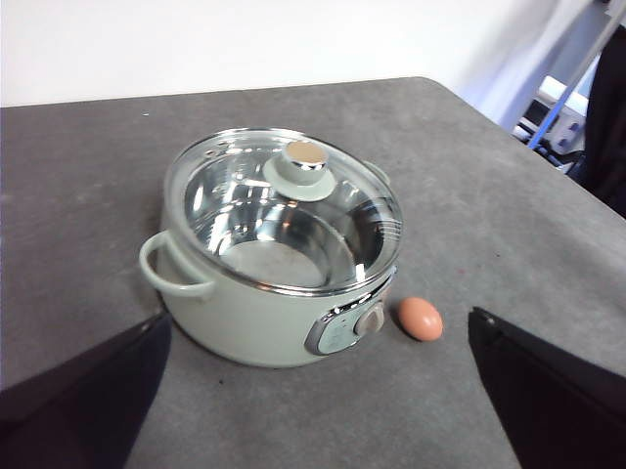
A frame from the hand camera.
How far forward must the end effector still travel before its fingertips draw even with the pot near (x=277, y=244)?
Approx. 16.1 inches
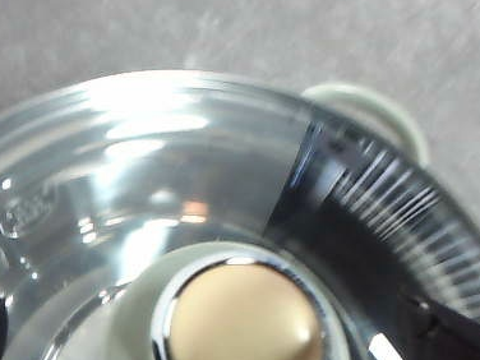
How far forward must the end effector still travel before its fingertips draw even with the lid near (x=58, y=204)?
Approx. 4.2 inches
